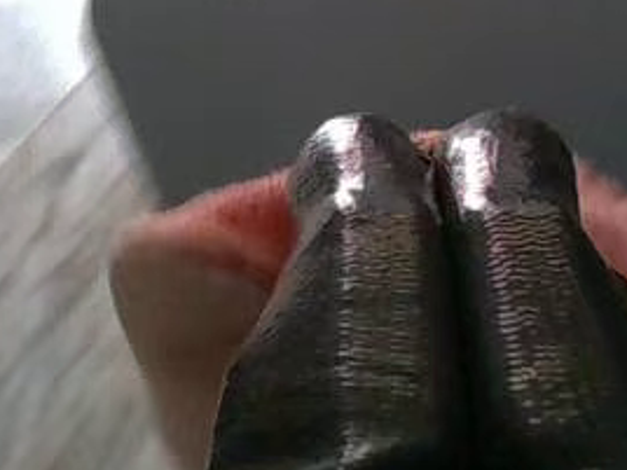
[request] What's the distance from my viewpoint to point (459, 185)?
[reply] Roughly 80 mm
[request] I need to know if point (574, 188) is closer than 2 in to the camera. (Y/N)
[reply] N
